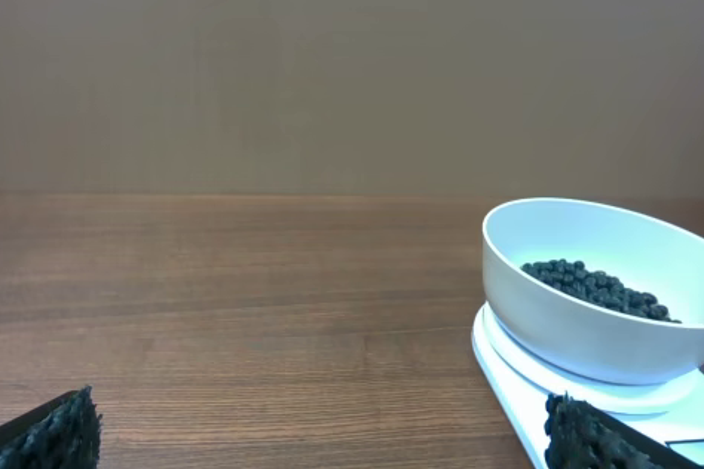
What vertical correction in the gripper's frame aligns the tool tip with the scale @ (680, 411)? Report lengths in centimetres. The gripper should go 15 cm down.
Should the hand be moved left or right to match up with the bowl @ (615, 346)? Should be right.
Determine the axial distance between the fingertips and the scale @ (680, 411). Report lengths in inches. It's 6 in.
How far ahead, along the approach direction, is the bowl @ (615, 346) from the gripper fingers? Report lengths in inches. 6 in from the fingertips.
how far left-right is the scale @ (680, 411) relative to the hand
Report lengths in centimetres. Looks like 22 cm right.
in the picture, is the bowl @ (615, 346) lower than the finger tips No.
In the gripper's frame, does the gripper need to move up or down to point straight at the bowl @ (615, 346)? Move down.
